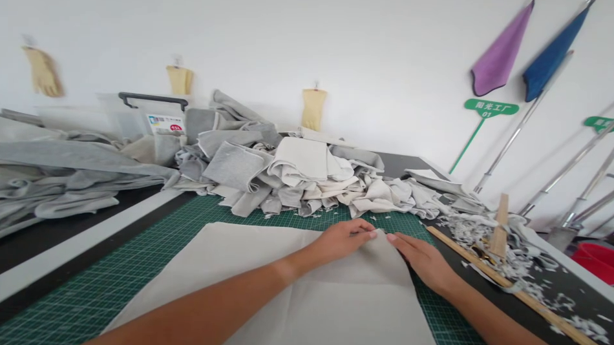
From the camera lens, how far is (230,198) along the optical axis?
0.549 metres

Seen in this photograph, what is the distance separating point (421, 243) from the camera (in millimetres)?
330

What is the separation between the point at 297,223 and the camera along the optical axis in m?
0.482

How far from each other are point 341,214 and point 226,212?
28.7 centimetres

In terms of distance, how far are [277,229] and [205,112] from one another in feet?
1.790

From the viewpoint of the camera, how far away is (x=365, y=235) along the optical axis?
1.211ft

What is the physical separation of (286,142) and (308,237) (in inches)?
14.35

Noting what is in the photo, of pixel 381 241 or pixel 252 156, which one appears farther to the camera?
pixel 252 156

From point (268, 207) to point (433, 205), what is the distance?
469 millimetres

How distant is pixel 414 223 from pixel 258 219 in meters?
0.403

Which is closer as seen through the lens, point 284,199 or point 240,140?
point 284,199

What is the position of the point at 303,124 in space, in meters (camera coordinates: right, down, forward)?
(-0.015, -0.382, 1.212)

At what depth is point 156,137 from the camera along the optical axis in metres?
0.655

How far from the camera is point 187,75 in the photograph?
1.208 meters

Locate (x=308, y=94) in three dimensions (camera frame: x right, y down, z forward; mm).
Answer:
(14, -573, 1118)

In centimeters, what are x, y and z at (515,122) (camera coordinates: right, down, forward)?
(128.3, -41.4, 106.3)

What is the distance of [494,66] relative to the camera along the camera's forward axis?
2.909ft

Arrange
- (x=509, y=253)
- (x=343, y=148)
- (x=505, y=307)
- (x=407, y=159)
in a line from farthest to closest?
(x=407, y=159), (x=343, y=148), (x=509, y=253), (x=505, y=307)

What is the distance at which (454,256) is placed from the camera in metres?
0.400

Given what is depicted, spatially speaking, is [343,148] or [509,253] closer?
[509,253]

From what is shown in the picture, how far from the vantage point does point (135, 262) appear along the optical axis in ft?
1.206

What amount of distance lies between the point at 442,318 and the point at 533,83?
57.43 inches

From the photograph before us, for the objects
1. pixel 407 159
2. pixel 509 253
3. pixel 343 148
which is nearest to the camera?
pixel 509 253
